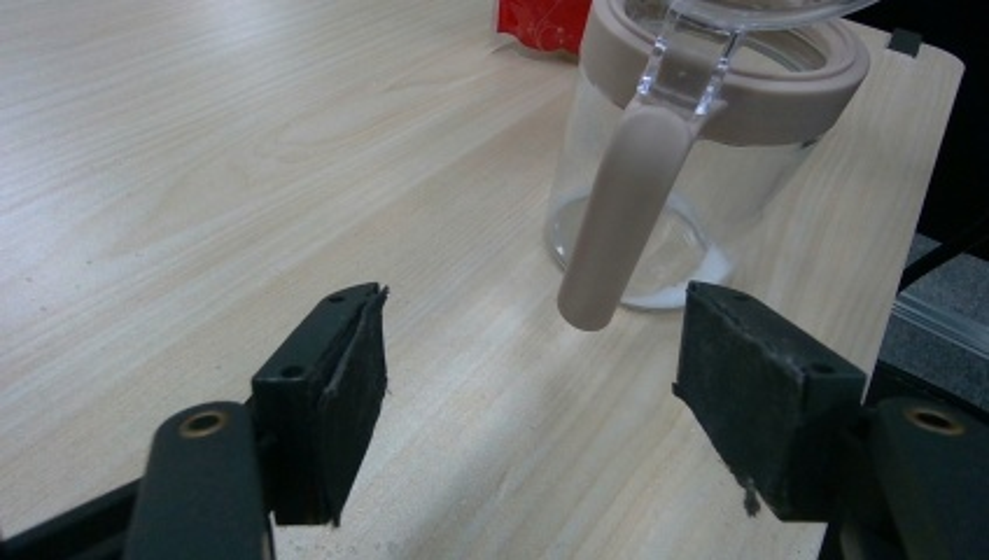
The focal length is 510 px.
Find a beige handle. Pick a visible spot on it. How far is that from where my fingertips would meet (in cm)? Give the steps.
Where the fingertips would meet: at (537, 313), depth ≈ 11.4 cm
Beige handle: at (649, 145), depth ≈ 11.7 cm
Forward = object depth - fingertip depth = 11.7 - 11.4 = 0.3 cm
Right of the fingertips ≈ 2.6 cm
Down from the fingertips ≈ -3.9 cm
Distance = sqrt(forward^2 + right^2 + down^2) = sqrt(0.3^2 + 2.6^2 + (-3.9)^2) = 4.7 cm
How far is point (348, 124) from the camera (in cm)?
25.4
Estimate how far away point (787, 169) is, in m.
0.15
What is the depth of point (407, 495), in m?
0.14
